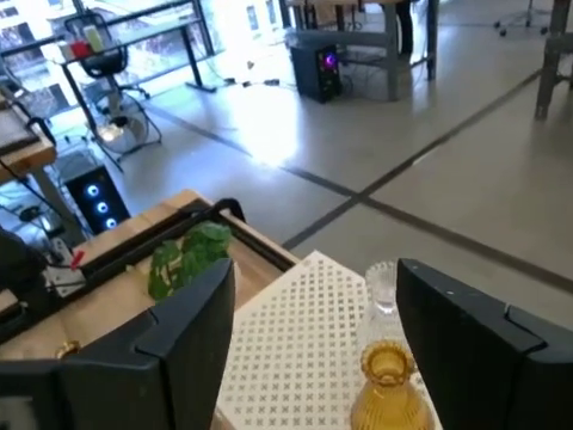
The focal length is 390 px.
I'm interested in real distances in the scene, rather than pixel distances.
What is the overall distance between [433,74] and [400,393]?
3.78 m

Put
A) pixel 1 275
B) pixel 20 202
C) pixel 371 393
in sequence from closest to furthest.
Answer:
pixel 371 393
pixel 1 275
pixel 20 202

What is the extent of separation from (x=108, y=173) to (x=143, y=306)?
5.757 feet

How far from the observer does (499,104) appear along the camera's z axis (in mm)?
2905

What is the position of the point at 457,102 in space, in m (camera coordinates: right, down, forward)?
(1.374, -0.905, 3.085)

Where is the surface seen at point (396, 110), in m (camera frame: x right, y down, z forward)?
(0.906, -0.858, 3.168)

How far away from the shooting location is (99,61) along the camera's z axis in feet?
13.25

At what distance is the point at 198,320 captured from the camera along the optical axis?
2.83 inches

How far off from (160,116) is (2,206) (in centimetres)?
195.8

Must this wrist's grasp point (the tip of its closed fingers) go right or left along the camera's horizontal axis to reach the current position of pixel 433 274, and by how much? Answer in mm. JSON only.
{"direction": "right", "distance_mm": 26}

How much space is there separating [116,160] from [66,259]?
282.2 cm

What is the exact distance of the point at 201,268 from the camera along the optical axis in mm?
578

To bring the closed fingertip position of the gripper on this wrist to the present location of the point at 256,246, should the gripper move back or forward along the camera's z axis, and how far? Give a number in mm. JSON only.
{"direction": "forward", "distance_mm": 653}

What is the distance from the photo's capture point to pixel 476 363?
0.237 feet

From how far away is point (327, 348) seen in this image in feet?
1.31

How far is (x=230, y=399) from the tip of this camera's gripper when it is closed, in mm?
316

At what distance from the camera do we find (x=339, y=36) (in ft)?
11.15

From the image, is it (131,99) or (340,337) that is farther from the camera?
(131,99)

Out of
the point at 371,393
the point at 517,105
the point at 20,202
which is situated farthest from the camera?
the point at 517,105

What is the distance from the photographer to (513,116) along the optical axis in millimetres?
2720

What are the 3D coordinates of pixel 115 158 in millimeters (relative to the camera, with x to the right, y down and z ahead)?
(-1493, -495, 3365)

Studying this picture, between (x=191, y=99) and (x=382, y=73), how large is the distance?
217.5 centimetres

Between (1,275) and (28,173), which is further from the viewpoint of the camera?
(28,173)

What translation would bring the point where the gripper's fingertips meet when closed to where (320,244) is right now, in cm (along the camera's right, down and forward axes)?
(16.7, 13.4, 192.1)

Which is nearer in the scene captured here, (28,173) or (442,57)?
(28,173)

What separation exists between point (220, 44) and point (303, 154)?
3.02 meters

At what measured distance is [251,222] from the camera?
2.31 metres
